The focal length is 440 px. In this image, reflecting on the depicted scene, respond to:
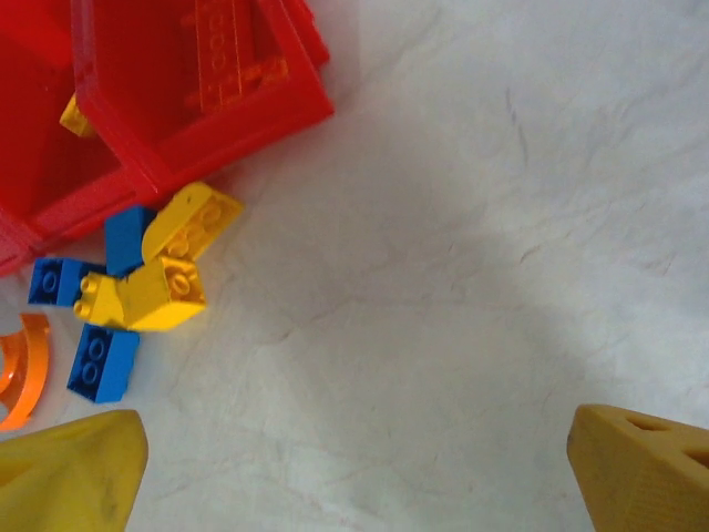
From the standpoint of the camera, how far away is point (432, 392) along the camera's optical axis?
0.704 ft

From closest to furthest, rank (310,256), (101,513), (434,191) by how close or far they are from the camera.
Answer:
1. (101,513)
2. (434,191)
3. (310,256)

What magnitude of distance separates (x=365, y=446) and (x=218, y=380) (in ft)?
0.333

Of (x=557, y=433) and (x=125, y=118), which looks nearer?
(x=557, y=433)

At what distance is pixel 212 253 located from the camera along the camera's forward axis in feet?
0.941

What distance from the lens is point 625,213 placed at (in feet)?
0.635

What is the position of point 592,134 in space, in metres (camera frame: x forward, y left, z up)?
(0.204, -0.115, 0.063)

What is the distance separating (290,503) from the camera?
23.5 cm

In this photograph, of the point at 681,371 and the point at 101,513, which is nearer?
the point at 101,513

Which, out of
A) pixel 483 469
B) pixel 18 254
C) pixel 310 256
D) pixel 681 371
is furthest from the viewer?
pixel 18 254

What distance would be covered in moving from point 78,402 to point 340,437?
0.212m

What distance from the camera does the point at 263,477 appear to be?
0.244 meters

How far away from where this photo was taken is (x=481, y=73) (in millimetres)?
232

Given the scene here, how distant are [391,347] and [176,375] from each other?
14.8 centimetres

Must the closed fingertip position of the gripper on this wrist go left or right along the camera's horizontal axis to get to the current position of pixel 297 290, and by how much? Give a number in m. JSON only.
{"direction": "left", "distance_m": 0.032}

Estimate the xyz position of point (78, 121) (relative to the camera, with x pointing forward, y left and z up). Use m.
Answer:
(0.331, 0.208, 0.112)

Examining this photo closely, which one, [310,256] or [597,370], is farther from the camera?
[310,256]

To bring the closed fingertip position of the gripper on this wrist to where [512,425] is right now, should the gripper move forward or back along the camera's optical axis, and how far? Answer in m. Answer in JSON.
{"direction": "forward", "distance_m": 0.105}

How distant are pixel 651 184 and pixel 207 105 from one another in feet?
0.814

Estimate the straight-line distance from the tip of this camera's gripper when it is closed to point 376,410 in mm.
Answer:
138

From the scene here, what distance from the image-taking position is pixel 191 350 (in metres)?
0.281

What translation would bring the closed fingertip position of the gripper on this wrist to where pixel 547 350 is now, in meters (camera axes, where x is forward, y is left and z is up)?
(0.104, -0.089, -0.003)

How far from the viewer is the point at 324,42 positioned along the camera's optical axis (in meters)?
0.279

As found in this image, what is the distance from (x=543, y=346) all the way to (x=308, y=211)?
0.484 ft

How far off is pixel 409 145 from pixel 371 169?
0.081ft

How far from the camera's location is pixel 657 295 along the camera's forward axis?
0.183 metres

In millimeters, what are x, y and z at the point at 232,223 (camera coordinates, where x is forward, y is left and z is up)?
(284, 77, 29)
